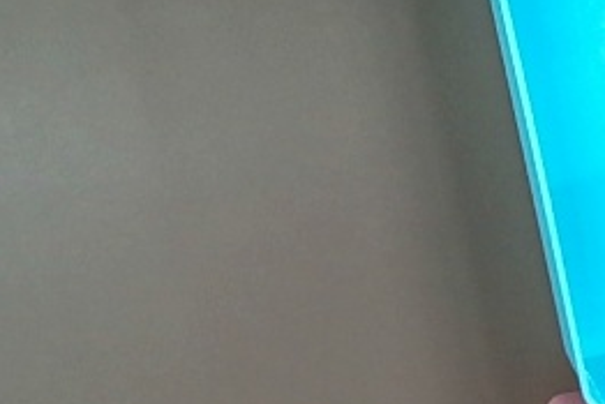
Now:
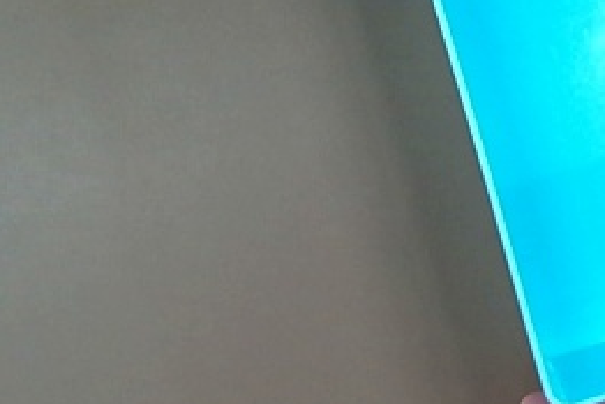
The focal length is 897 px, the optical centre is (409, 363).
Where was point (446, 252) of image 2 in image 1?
[484, 248]
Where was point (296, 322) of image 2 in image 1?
[329, 309]
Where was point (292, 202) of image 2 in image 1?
[332, 188]
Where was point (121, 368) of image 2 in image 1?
[148, 346]
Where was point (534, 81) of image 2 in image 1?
[583, 82]
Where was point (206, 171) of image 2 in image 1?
[248, 152]
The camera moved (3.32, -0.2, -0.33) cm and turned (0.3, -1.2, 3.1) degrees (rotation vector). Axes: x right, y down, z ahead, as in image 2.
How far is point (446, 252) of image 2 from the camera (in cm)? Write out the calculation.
Same point in image 1: (484, 248)
Lens distortion: small
Without the rotation = (484, 248) rotated by (-0.3, 1.2, -3.1) degrees = (497, 248)
Disparity in x = 497 − 446 = 51 px
Pixels from centre = 497 − 409 = 88 px
Depth = (focal length × move right − pixels from centre × move ahead) / disparity = (897 × 3.32 − 88 × (-0.33)) / 51 = (2978.04 − (-29.04)) / 51 = 3007.08 / 51 = 59.0 cm
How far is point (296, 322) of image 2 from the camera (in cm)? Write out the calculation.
Same point in image 1: (329, 309)
Lens distortion: small
Without the rotation = (329, 309) rotated by (-0.3, 1.2, -3.1) degrees = (345, 318)
Disparity in x = 345 − 296 = 49 px
Pixels from centre = 345 − 409 = -64 px
Depth = (focal length × move right − pixels from centre × move ahead) / disparity = (897 × 3.32 − (-64) × (-0.33)) / 49 = (2978.04 − 21.12) / 49 = 2956.92 / 49 = 60.3 cm
